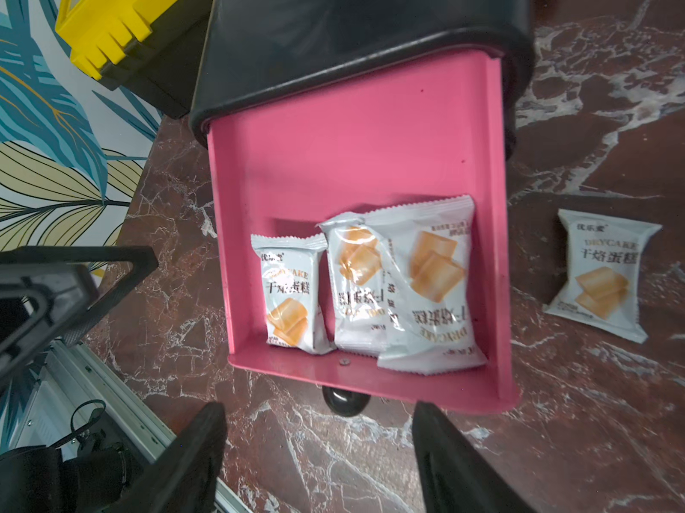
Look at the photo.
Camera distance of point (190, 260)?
40.9 cm.
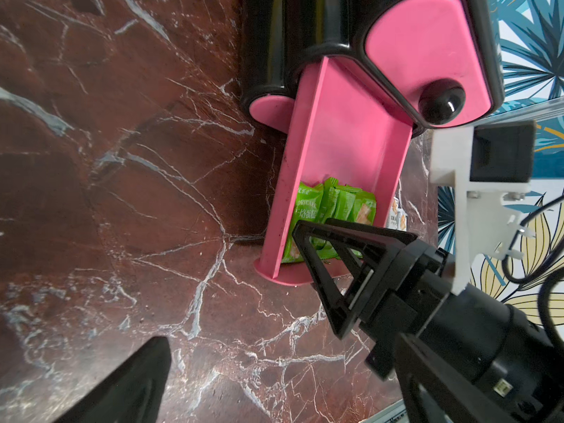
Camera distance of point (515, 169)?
12.5 cm.
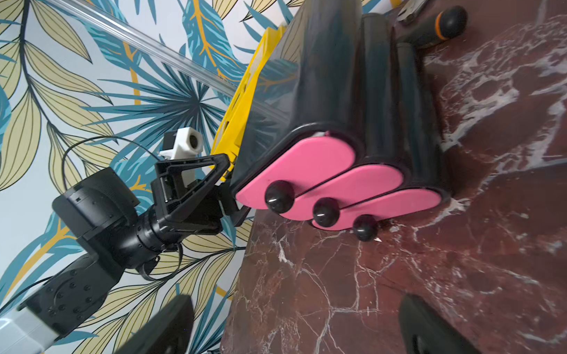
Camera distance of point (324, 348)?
31.9 cm.
